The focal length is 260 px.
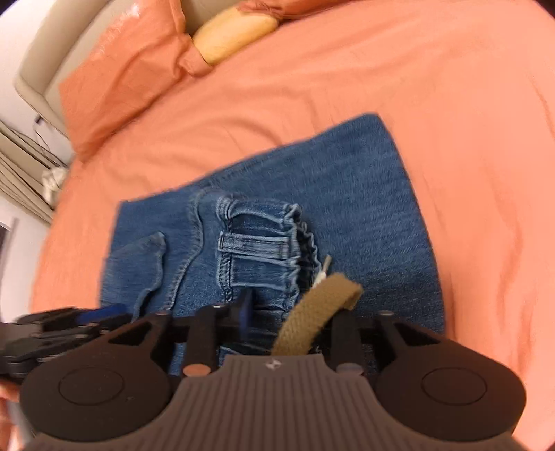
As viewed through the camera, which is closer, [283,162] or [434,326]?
[434,326]

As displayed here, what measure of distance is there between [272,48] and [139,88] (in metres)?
0.378

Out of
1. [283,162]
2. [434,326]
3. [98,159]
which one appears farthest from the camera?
[98,159]

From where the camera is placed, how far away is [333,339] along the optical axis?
73 mm

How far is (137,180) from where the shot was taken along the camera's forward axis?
365mm

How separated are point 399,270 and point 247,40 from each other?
0.509 m

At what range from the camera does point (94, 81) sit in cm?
46.6

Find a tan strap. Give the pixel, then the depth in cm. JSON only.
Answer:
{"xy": [319, 312], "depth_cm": 9.1}

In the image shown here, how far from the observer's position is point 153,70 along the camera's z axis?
1.541 ft

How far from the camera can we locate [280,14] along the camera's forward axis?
1.256ft

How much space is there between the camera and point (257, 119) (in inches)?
10.75

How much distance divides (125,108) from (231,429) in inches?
29.43

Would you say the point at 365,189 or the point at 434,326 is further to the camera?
the point at 365,189

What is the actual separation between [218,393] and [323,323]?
50mm

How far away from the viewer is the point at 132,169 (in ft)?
1.307

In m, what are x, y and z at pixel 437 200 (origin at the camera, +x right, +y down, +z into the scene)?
(0.104, -0.024, 0.149)

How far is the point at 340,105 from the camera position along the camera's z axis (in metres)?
0.226

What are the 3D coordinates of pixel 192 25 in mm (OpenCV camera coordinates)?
(-256, -600, 516)

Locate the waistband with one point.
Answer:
(264, 250)
